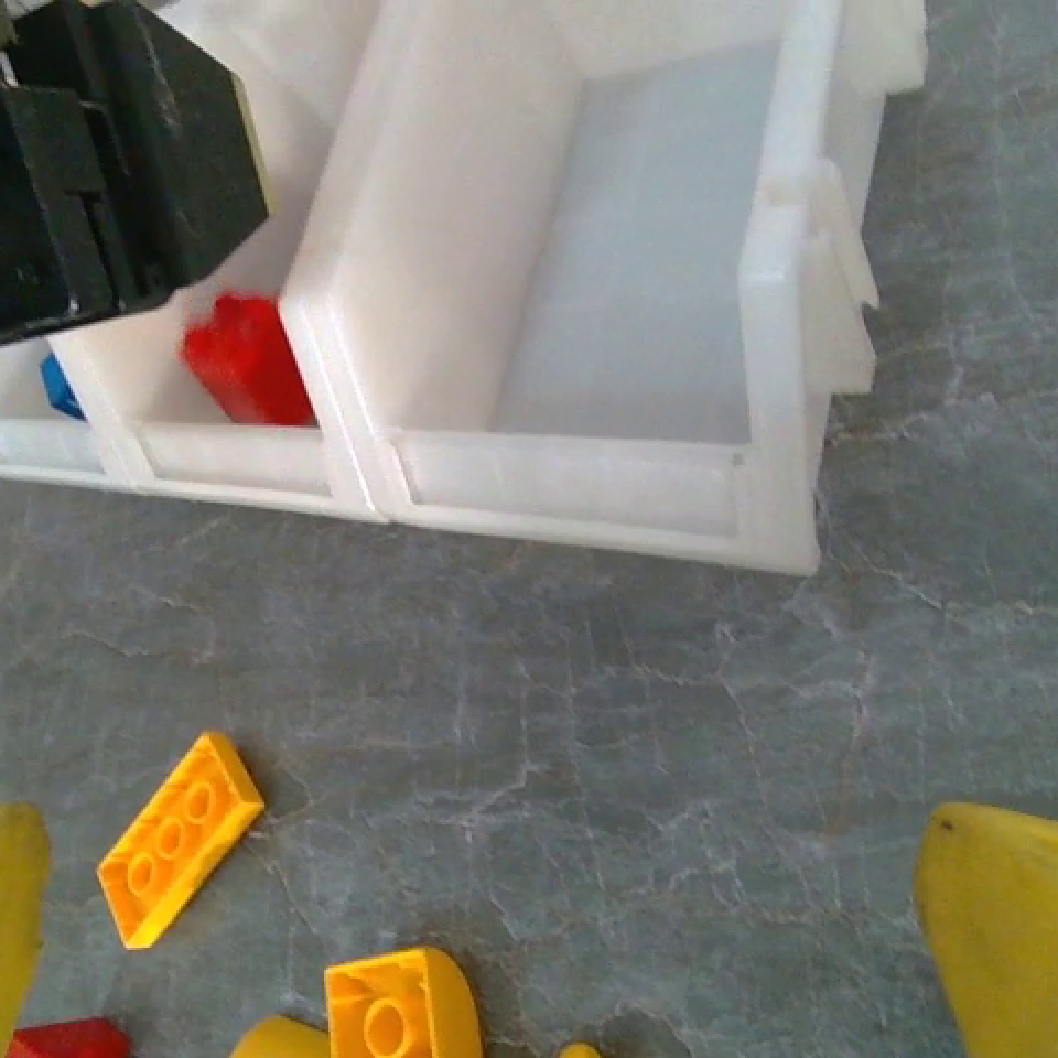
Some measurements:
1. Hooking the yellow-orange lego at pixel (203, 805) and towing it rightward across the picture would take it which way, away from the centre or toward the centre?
Toward the centre
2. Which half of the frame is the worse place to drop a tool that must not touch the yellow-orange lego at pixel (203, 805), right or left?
Left
